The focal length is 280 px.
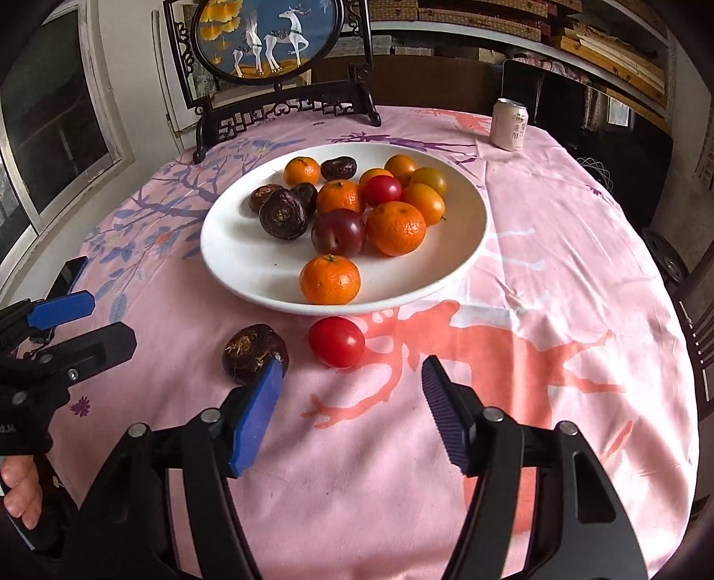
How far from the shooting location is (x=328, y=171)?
28.2 cm

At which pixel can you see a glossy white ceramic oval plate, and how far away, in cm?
(464, 249), 18.5 cm

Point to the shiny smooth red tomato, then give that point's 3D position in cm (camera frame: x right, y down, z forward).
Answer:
(335, 341), at (-1.0, 2.7, 15.1)

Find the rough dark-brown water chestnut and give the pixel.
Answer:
[251, 349]

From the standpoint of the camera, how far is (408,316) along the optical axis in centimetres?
18.4

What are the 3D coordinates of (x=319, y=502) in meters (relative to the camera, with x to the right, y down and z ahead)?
(-0.018, 0.110, 0.111)

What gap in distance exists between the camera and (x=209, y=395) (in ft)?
0.499

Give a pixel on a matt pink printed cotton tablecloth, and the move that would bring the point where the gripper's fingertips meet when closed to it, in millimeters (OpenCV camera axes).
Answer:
[558, 276], offset (176, -49, 60)

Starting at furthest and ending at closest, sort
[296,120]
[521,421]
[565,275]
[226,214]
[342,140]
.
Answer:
[296,120] > [342,140] > [226,214] > [565,275] > [521,421]

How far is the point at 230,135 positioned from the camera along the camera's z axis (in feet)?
1.630

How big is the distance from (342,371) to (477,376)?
83 mm

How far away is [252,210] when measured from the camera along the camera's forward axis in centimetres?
26.1

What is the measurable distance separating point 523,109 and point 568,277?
0.337 metres

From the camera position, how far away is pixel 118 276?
0.790 feet

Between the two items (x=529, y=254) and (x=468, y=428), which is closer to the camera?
(x=468, y=428)

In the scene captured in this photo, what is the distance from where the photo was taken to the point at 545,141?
421 mm

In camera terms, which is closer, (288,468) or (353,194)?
(288,468)

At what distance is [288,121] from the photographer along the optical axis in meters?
0.516

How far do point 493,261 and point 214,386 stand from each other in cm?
23.2

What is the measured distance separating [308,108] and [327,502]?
63.2 cm

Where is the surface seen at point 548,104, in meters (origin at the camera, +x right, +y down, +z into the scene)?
(1.806, -1.739, 1.601)
